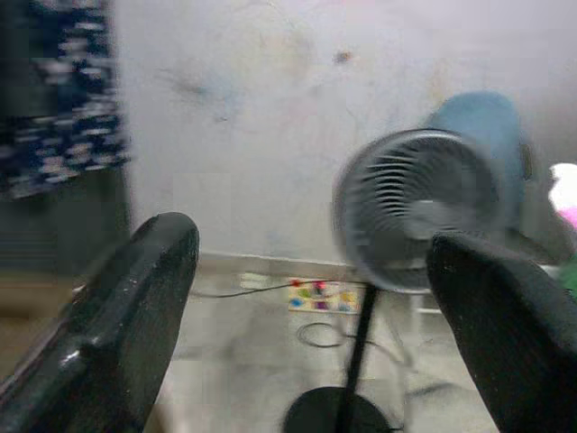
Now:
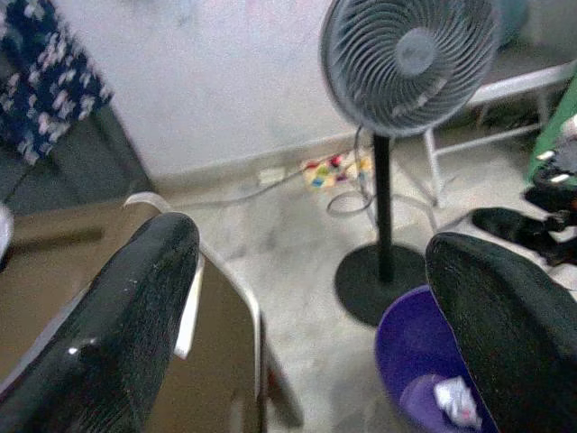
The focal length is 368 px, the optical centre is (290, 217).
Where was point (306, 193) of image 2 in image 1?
[281, 310]
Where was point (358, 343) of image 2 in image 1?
out of view
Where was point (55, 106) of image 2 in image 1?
[68, 153]
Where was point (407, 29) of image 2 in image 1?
[424, 198]
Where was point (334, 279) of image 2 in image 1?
[283, 416]
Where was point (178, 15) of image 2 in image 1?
[219, 114]
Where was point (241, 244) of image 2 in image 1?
[197, 344]
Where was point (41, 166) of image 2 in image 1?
[25, 204]
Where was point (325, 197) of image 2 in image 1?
[300, 320]
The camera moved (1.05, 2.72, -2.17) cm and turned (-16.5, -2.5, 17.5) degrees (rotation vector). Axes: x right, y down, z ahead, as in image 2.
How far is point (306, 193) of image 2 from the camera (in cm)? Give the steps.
In image 1: (281, 310)
Lens distortion: small
With the camera's turn undone = (281, 310) rotated by (16.5, 2.5, -17.5) degrees = (309, 200)
Disparity in y = 200 - 193 = 7 px, too small to triangulate
Depth: about 135.8 cm
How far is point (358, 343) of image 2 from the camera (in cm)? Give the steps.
In image 1: out of view, so can't triangulate
Depth: about 90.9 cm
